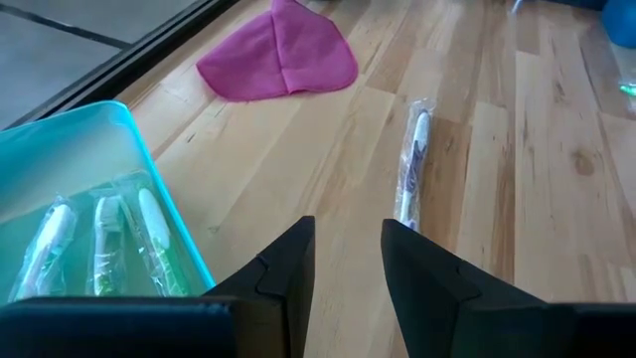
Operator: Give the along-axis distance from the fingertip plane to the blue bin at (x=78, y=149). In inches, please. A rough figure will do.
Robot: 6 in
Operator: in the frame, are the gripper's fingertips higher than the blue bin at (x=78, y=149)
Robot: No
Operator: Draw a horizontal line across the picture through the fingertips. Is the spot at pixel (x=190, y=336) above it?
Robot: No
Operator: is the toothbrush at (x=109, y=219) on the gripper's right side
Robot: No
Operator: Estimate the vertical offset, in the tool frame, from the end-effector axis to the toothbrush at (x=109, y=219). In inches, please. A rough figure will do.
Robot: 2 in down
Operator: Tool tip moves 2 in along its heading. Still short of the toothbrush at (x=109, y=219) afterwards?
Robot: Yes
